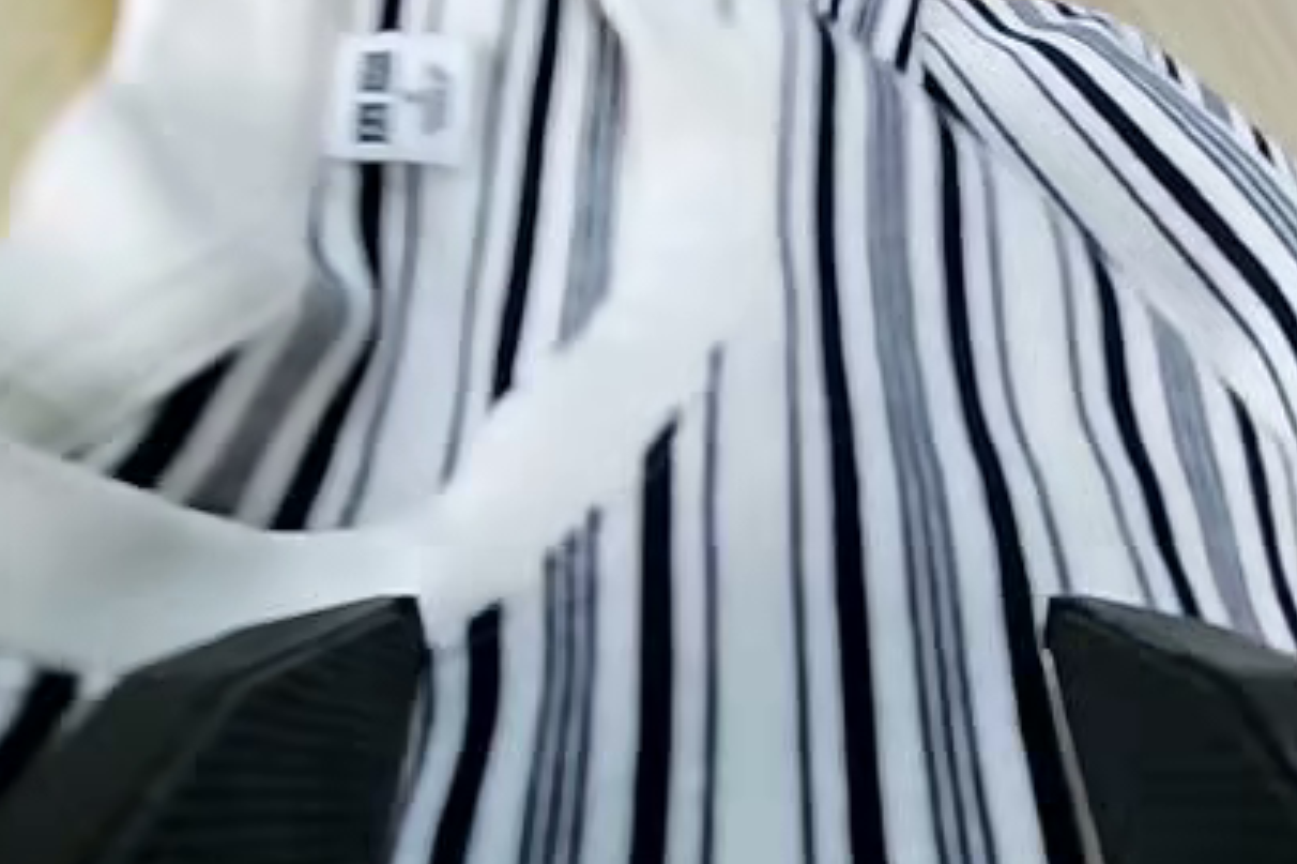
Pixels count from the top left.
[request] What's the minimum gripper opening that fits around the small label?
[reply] 0.7 inches
